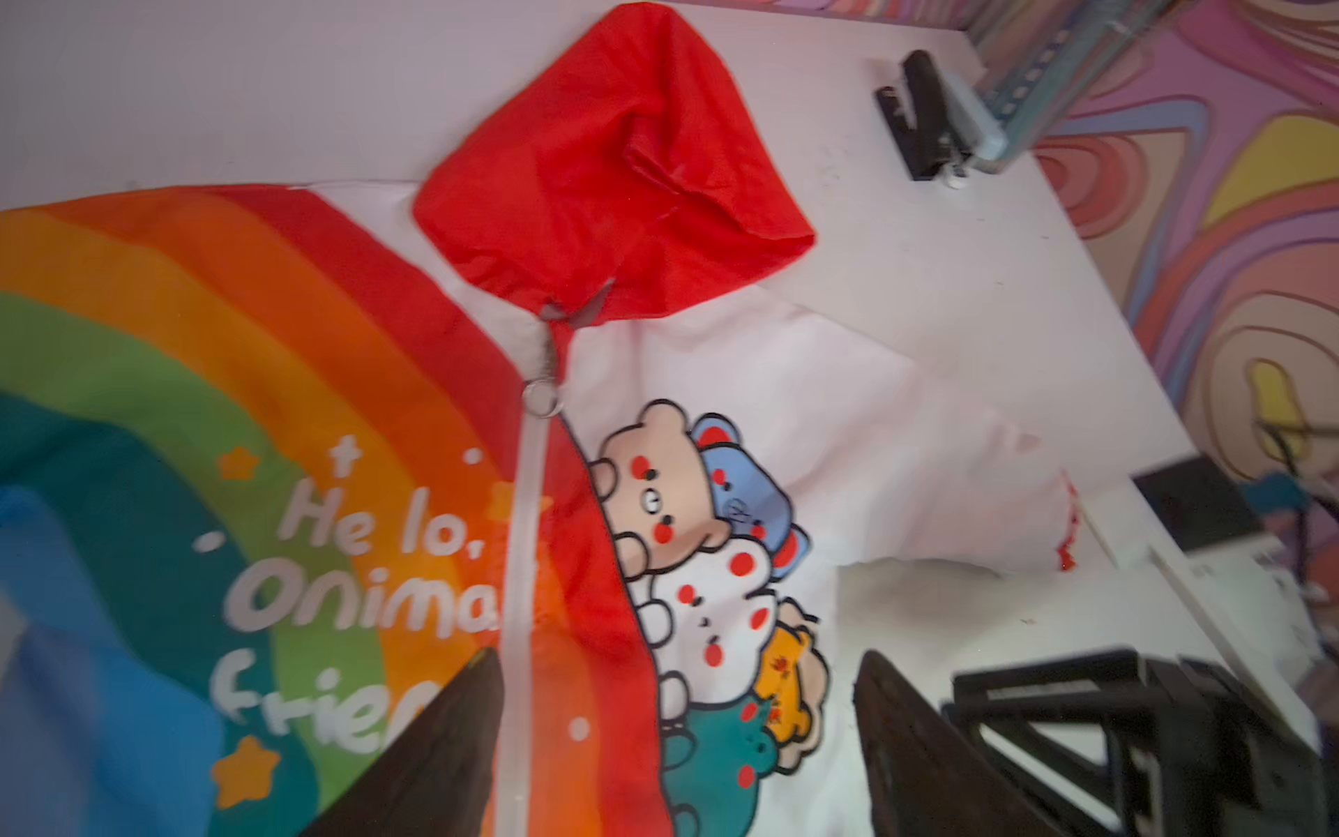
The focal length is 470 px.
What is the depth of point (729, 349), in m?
0.32
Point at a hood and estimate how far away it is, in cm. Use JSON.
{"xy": [611, 204], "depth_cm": 30.7}
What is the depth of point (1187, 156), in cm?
46.1
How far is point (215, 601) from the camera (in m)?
0.19
